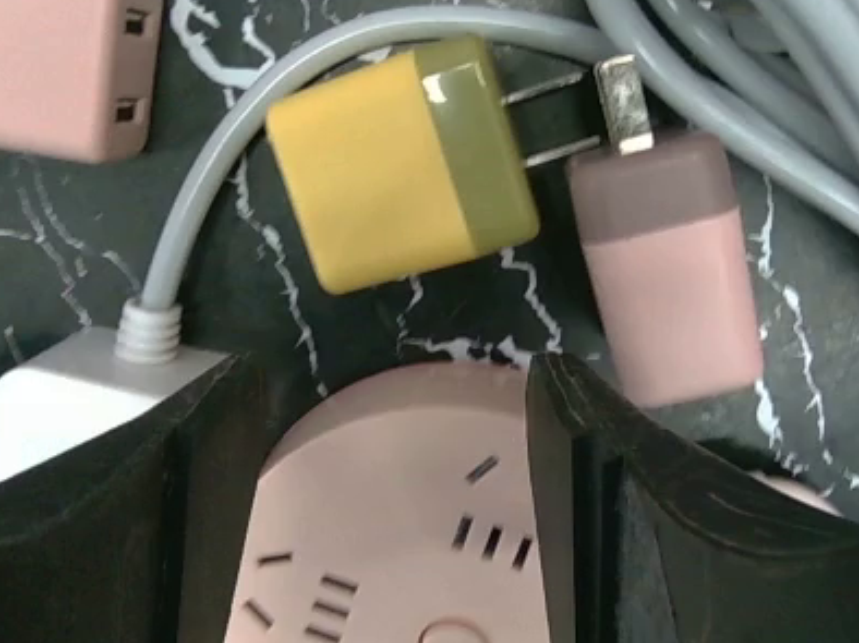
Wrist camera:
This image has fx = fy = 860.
Does a 3 centimeters opening suffice to grasp the yellow plug @ [400, 166] across its width? (yes/no)
Answer: No.
between the pink round socket @ [400, 615] and the pink plug @ [670, 275] which is further from camera
Reply in plain English.
Answer: That's the pink round socket.
Where along the depth axis is the yellow plug @ [400, 166], counting from the camera, in cm? Reply in plain English.
Answer: The depth is 16.1 centimeters.
